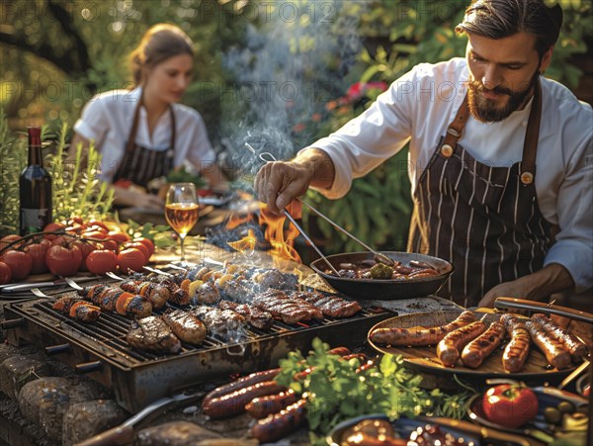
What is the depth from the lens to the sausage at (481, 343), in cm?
246.3
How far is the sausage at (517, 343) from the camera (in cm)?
248.0
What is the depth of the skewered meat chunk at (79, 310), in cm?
294.1
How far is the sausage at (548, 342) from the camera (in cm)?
246.7
